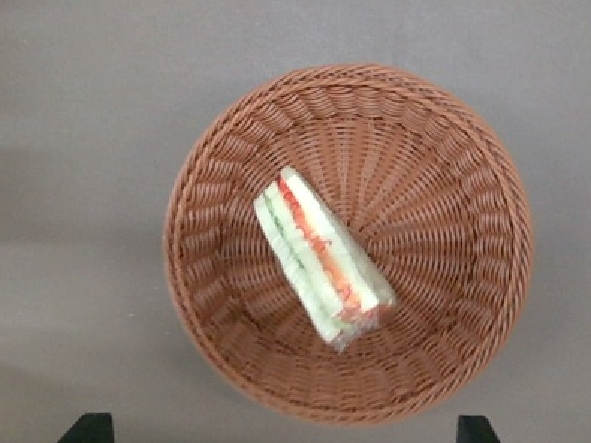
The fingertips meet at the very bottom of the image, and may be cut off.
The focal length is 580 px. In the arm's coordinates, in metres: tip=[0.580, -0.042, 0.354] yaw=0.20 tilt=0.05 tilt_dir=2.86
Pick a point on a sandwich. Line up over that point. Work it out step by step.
Sandwich: at (322, 259)
Going straight down, the gripper lands at: (328, 258)
Error right in the image ≈ -0.005 m
Error up in the image ≈ -0.001 m
Image right, in the arm's axes = (cos(yaw), sin(yaw)) = (cos(0.20), sin(0.20)) = (0.980, 0.199)
Image up, in the arm's axes = (-sin(yaw), cos(yaw)) = (-0.199, 0.980)
Move = error right * image right + error up * image up = -0.005 * (0.980, 0.199) + (-0.001) * (-0.199, 0.980) = (-0.005, -0.002) m
Target = tip + move = (0.580, -0.042) + (-0.005, -0.002) = (0.575, -0.044) m
Distance to move = sqrt((-0.005)^2 + (-0.002)^2) = 0.005 m
Already lined up (within 0.02 m)? 0.005 < 0.02, so yes
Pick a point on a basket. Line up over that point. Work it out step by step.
Basket: at (449, 156)
Going straight down, the gripper lands at: (328, 258)
Error right in the image ≈ 0.097 m
Error up in the image ≈ 0.071 m
Image right, in the arm's axes = (cos(yaw), sin(yaw)) = (cos(0.20), sin(0.20)) = (0.980, 0.199)
Image up, in the arm's axes = (-sin(yaw), cos(yaw)) = (-0.199, 0.980)
Move = error right * image right + error up * image up = 0.097 * (0.980, 0.199) + 0.071 * (-0.199, 0.980) = (0.081, 0.089) m
Target = tip + move = (0.580, -0.042) + (0.081, 0.089) = (0.661, 0.047) m
Distance to move = sqrt(0.081^2 + 0.089^2) = 0.120 m
Already lined up (within 0.02 m)? 0.120 >= 0.02, so no
